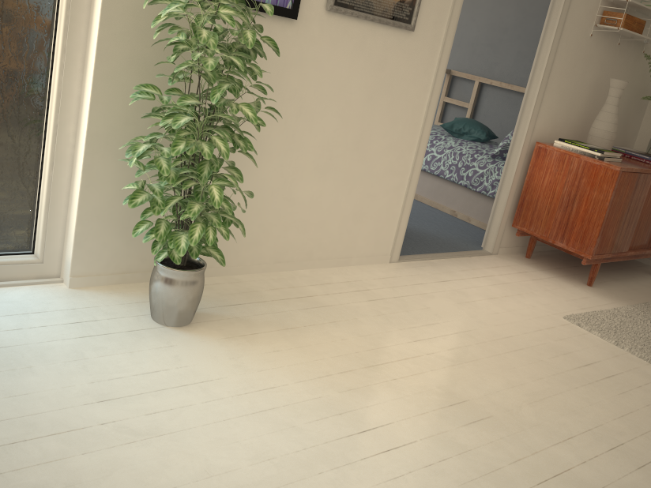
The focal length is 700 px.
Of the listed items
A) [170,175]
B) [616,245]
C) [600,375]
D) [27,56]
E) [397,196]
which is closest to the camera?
[170,175]

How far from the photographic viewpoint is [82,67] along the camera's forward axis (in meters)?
2.42

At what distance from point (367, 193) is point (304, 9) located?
97 cm

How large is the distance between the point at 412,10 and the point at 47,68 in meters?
1.60

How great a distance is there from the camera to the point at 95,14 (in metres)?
2.34

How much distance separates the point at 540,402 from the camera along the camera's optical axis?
2505 mm

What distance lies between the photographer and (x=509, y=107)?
5713 millimetres

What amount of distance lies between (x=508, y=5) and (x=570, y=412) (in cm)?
415

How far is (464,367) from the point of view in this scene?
265cm

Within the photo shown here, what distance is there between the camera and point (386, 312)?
3021mm

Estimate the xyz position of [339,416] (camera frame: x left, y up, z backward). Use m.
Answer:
(-0.04, -0.52, -2.14)

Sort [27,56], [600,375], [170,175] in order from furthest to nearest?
[600,375] → [27,56] → [170,175]

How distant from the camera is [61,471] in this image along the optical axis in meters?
1.66

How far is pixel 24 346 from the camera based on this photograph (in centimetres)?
215

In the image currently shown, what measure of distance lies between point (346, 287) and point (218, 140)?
123 centimetres

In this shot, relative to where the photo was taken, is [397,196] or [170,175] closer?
[170,175]

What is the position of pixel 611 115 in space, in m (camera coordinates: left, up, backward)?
(-1.71, 0.77, -4.13)

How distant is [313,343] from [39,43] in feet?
4.58

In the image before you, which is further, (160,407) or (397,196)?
(397,196)

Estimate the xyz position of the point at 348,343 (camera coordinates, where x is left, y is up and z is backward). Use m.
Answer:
(-0.09, -0.38, -2.64)

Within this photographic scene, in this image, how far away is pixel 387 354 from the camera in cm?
262

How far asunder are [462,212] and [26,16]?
11.1ft

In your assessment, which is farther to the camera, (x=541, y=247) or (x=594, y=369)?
(x=541, y=247)
